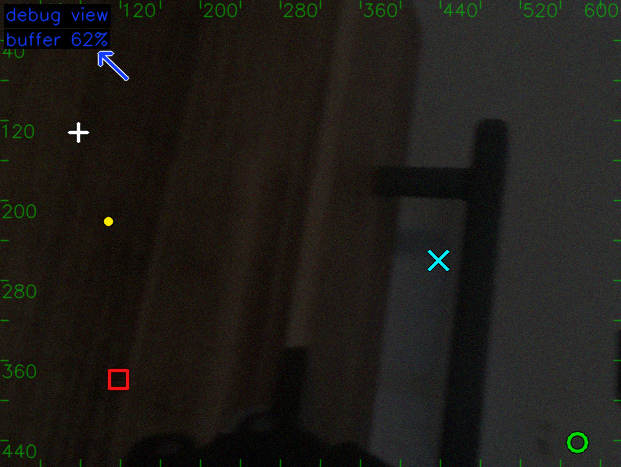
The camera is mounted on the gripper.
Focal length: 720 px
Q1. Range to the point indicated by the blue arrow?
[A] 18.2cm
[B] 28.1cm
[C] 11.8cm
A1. [B] 28.1cm

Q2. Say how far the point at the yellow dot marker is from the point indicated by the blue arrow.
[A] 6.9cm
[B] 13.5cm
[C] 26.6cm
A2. [A] 6.9cm

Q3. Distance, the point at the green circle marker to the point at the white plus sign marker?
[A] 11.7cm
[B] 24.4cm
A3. [B] 24.4cm

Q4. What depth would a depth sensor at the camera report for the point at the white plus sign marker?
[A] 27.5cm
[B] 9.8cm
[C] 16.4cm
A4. [A] 27.5cm

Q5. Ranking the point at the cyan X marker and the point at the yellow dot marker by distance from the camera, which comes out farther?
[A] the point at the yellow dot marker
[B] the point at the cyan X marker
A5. [B] the point at the cyan X marker

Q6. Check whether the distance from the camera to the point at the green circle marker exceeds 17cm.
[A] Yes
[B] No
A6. [A] Yes

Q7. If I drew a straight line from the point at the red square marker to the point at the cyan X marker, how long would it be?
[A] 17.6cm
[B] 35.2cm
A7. [A] 17.6cm

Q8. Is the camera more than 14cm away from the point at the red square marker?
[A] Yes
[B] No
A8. [A] Yes

